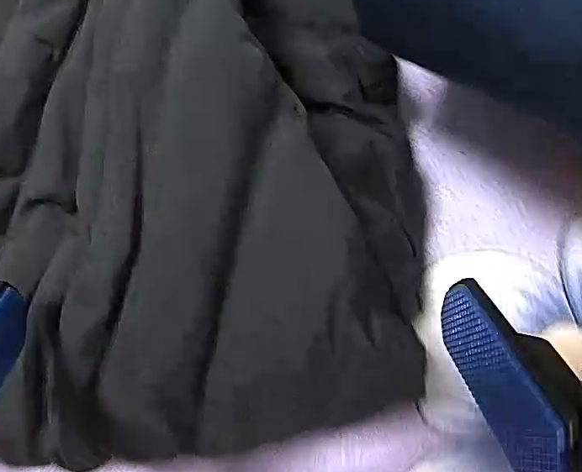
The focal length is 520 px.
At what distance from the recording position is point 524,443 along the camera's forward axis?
0.264 ft

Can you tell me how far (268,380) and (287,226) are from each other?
0.118 feet

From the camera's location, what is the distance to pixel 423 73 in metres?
0.156

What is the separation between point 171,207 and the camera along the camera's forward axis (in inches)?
4.54

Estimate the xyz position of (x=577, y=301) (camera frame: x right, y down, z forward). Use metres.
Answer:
(0.083, 0.023, 0.134)

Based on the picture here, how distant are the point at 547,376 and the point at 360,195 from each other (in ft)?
0.233

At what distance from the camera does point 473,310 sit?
0.105 m

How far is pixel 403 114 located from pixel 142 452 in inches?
4.94

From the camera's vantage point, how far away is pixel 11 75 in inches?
5.31

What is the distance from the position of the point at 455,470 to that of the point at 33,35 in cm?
18.5

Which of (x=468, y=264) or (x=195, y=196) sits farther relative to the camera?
(x=468, y=264)

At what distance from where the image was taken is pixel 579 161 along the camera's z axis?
0.452 feet

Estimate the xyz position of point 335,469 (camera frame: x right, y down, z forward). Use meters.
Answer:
(0.015, 0.074, 0.152)

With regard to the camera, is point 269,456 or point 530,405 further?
point 269,456

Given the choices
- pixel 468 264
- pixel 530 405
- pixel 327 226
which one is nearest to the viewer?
pixel 530 405

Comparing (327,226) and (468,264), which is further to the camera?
(468,264)

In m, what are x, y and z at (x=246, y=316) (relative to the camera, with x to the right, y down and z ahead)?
(-0.010, 0.018, 0.117)

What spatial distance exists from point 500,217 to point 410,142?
3.6 cm

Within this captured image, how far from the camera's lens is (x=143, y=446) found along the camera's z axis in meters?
0.126

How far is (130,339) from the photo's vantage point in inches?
4.67

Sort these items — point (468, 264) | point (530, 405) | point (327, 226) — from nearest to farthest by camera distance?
point (530, 405) → point (327, 226) → point (468, 264)

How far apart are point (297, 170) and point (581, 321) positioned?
9.6cm

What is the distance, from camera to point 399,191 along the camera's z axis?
0.142 metres
